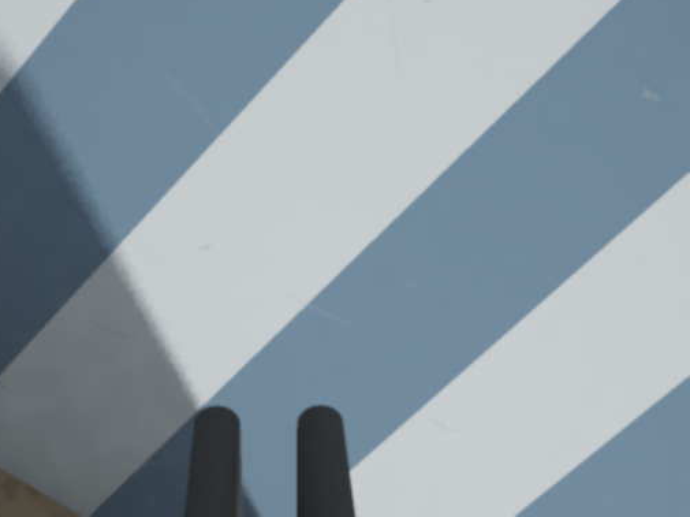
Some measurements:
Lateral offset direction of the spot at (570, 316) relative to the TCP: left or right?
right
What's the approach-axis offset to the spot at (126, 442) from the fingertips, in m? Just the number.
0.041
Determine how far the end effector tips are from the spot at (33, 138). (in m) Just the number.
0.061
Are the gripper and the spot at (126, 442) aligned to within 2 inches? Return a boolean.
True
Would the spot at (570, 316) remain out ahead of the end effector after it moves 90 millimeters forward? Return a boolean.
False
